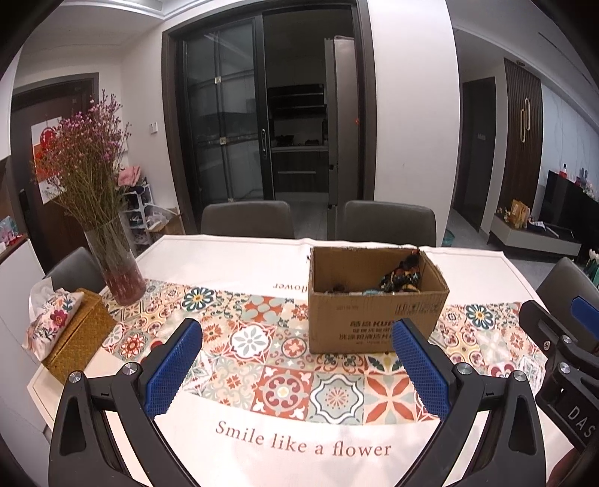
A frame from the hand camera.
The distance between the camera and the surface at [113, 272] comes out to 48.4 cm.
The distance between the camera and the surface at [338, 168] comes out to 164.2 cm.
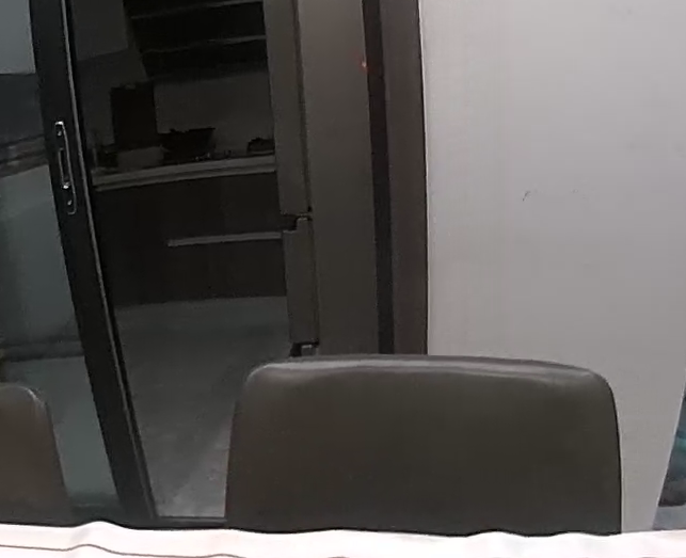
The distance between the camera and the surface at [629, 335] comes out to 132.0 cm.
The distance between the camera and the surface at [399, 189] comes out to 127.4 cm.
